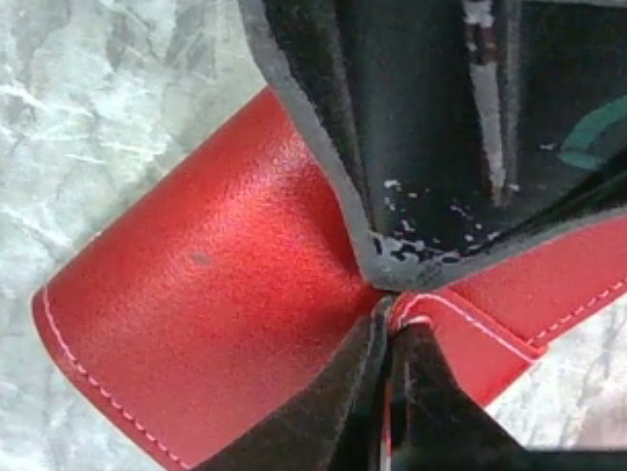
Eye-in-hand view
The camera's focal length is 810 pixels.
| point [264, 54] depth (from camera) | 3.2 in. |
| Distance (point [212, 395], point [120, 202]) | 1.7 in. |
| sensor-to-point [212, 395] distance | 6.1 in. |
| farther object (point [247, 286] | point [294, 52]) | Point [247, 286]. |
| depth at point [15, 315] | 6.8 in. |
